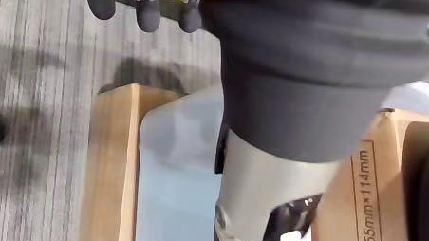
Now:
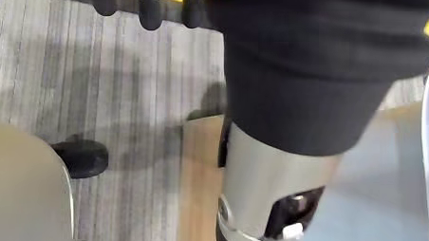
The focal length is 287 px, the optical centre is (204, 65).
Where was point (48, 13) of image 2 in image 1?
out of view
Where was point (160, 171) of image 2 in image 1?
[66, 145]
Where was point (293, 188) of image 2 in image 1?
moved
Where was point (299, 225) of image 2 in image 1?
on the gripper
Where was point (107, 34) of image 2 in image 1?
out of view
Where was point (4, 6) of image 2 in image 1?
out of view
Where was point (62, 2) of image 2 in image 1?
out of view
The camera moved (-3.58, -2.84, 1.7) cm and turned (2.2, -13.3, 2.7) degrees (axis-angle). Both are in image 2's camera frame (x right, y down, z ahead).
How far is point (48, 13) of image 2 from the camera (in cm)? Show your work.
In image 1: out of view, so can't triangulate
Depth by eye ≈ 56.6 cm
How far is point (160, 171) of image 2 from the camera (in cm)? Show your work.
In image 1: (66, 145)
Lens distortion: small
Without the rotation = (66, 145) rotated by (-2.2, 13.3, -2.7) degrees = (144, 155)
Disparity in x = 144 − 160 = -16 px
Pixels from centre = 144 − 204 = -60 px
Depth = (focal length × move right − pixels from centre × move ahead) / disparity = (287 × (-3.58) − (-60) × 1.7) / (-16) = (-1027.46 − (-102)) / (-16) = -925.46 / (-16) = 57.8 cm
